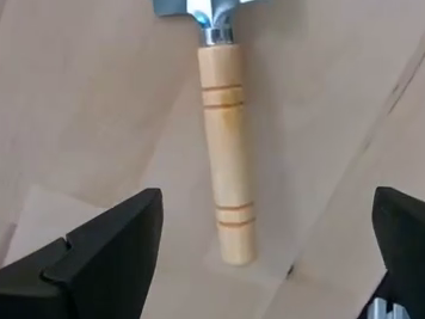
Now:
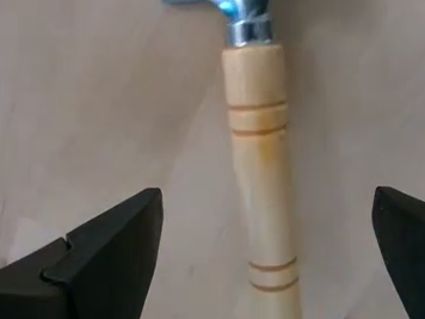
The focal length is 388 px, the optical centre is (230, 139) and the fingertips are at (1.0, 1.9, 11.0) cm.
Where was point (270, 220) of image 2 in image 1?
[231, 171]
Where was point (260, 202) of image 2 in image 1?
[225, 157]
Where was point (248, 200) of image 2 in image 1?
[216, 156]
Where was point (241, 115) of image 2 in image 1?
[211, 94]
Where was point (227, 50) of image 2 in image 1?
[201, 48]
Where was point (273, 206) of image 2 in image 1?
[234, 160]
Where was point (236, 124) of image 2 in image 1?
[207, 101]
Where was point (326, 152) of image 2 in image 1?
[272, 125]
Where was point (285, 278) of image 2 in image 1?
[243, 217]
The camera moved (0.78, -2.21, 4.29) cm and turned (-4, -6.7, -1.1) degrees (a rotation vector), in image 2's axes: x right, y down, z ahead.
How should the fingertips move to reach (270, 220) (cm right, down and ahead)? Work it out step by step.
In image 1: (231, 171)
Lens distortion: small
With the camera's turn undone = (231, 171) rotated by (4, 6.7, 1.1) degrees = (276, 144)
Parallax in y = 144 - 220 = -76 px
Pixels from centre = 144 - 139 = 5 px
Depth = (focal length × move down - pixels from centre × move ahead) / parallax = (388 × (-2.21) - 5 × 4.29) / (-76) = (-857.48 - 21.45) / (-76) = -878.93 / (-76) = 11.6 cm
Right of the camera = (x - centre x) × depth / focal length = (270 - 230) × 11.6 / 388 = 1.2 cm
Down from the camera = (y - centre y) × depth / focal length = (220 - 139) × 11.6 / 388 = 2.4 cm
From the fingertips = (right, down, depth) - fingertips = (1.2, 2.4, 11.6) - (1.0, 1.9, 11.0) = (0.2, 0.5, 0.6) cm
If I closed now, would that point be between the fingertips? yes
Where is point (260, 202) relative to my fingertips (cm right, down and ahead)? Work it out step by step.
In image 1: (225, 157)
Lens distortion: small
With the camera's turn undone = (225, 157) rotated by (4, 6.7, 1.1) degrees = (270, 130)
Parallax in y = 130 - 202 = -72 px
Pixels from centre = 130 - 139 = -9 px
Depth = (focal length × move down - pixels from centre × move ahead) / parallax = (388 × (-2.21) - (-9) × 4.29) / (-72) = (-857.48 - (-38.61)) / (-72) = -818.87 / (-72) = 11.4 cm
Right of the camera = (x - centre x) × depth / focal length = (260 - 230) × 11.4 / 388 = 0.9 cm
Down from the camera = (y - centre y) × depth / focal length = (202 - 139) × 11.4 / 388 = 1.9 cm
From the fingertips = (right, down, depth) - fingertips = (0.9, 1.9, 11.4) - (1.0, 1.9, 11.0) = (-0.1, 0.0, 0.4) cm
If I closed now, would that point be between the fingertips? yes
